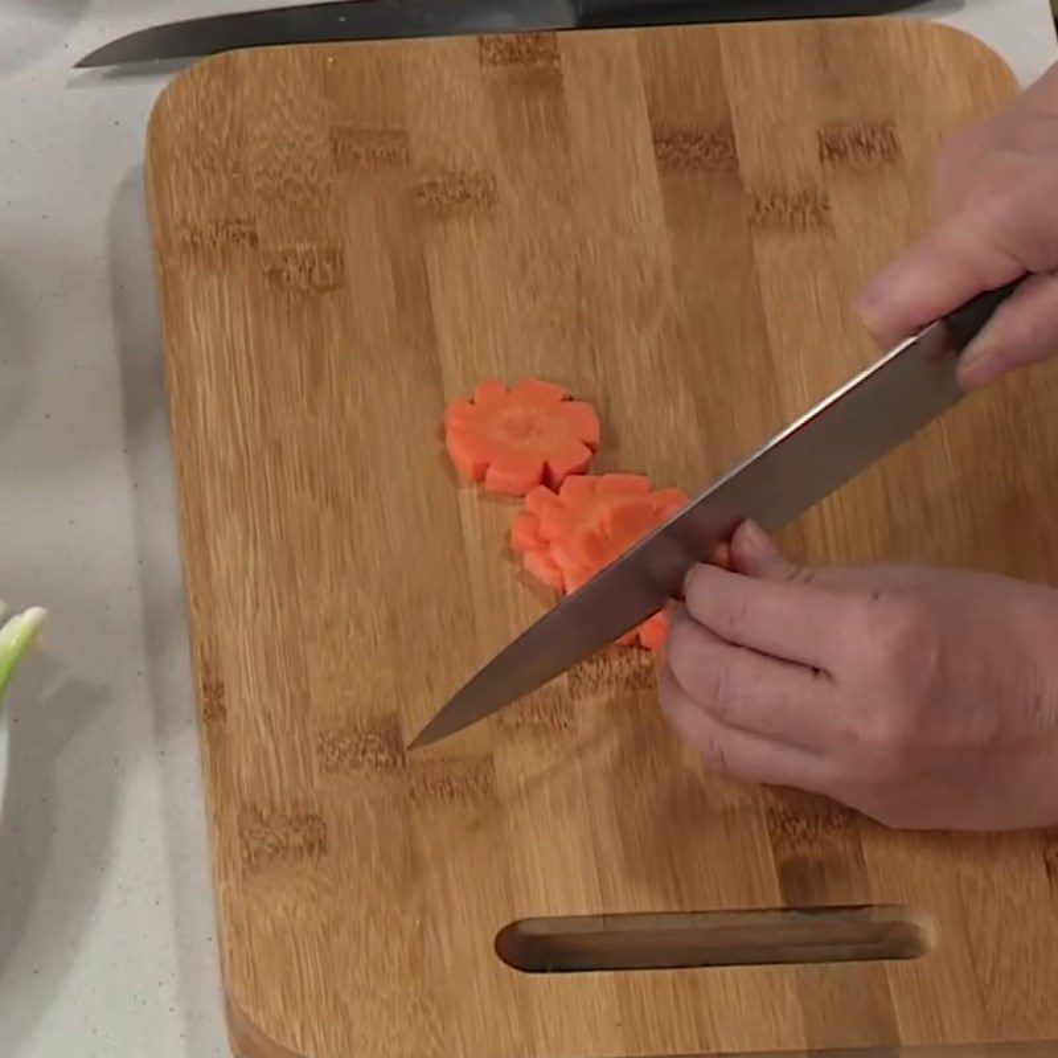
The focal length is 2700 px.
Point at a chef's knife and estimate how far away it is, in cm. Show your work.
Position in the image: (734, 503)
Endpoints: (417, 741), (1020, 281)
Size in pixels = sqrt((1020 - 417)^2 + (741 - 281)^2) = 758 px
True size ≈ 21.5 cm
Distance from the camera = focal length * true size / size in pixels = 2700 * 21.5 / 758 = 76.6 cm
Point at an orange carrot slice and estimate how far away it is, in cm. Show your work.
Position in the image: (591, 533)
Endpoints: (515, 521), (640, 538)
Size in pixels = sqrt((640 - 515)^2 + (538 - 521)^2) = 126 px
True size ≈ 3.7 cm
Distance from the camera = focal length * true size / size in pixels = 2700 * 3.7 / 126 = 79.3 cm
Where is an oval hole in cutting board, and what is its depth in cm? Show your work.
Position in the image: (714, 938)
Endpoints: (496, 946), (929, 934)
Size in pixels = sqrt((929 - 496)^2 + (946 - 934)^2) = 433 px
True size ≈ 12.4 cm
Distance from the camera = focal length * true size / size in pixels = 2700 * 12.4 / 433 = 77.3 cm
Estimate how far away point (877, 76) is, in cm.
88.0
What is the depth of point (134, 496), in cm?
83.2
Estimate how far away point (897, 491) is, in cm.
82.6
